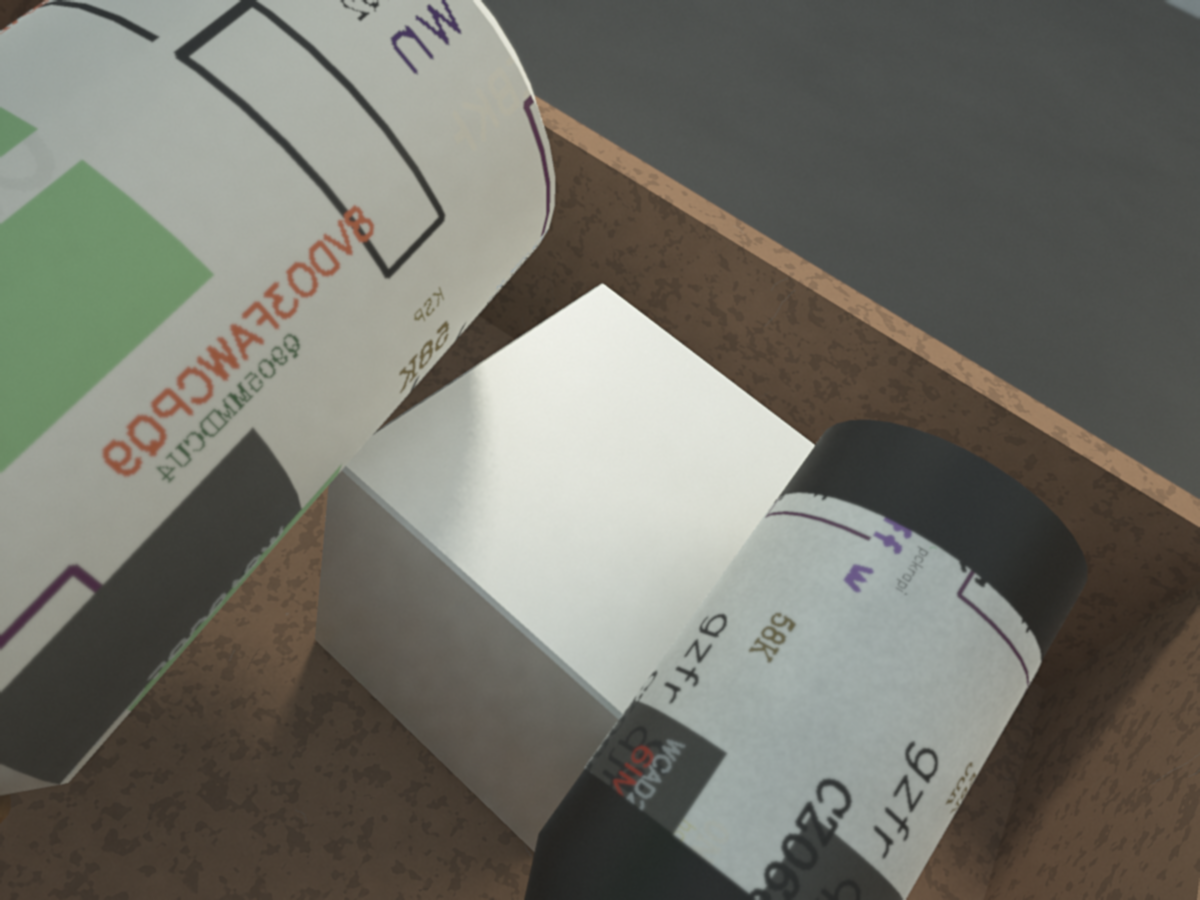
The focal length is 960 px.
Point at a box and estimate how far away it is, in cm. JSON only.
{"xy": [542, 544], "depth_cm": 16.9}
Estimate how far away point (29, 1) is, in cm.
29.5
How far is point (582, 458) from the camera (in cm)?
18.4
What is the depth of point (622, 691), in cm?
15.6
